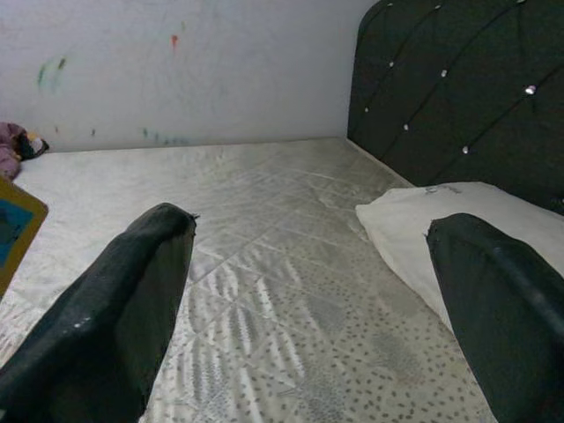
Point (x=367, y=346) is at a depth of 0.601 meters.
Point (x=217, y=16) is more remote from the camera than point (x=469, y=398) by 0.781 meters.
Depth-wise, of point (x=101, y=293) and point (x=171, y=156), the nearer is point (x=101, y=293).
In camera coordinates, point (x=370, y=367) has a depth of 0.566 meters.
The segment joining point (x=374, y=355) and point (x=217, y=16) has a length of 1.244 meters.
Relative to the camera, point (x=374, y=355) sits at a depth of 0.585 meters.
